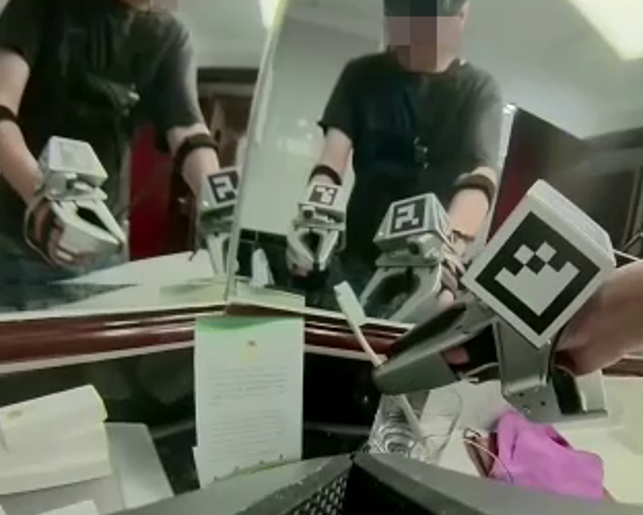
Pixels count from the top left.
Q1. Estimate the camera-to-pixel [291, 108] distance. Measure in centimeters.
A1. 163.1 centimeters

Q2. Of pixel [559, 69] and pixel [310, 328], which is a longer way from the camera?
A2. pixel [559, 69]

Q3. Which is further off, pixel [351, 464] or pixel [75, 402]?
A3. pixel [75, 402]

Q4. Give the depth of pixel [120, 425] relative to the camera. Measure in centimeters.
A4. 21.8 centimeters

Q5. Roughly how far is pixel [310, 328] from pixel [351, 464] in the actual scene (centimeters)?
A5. 21.7 centimeters

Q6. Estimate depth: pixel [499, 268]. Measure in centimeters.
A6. 16.2 centimeters

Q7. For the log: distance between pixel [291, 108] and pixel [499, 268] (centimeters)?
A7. 170.0 centimeters

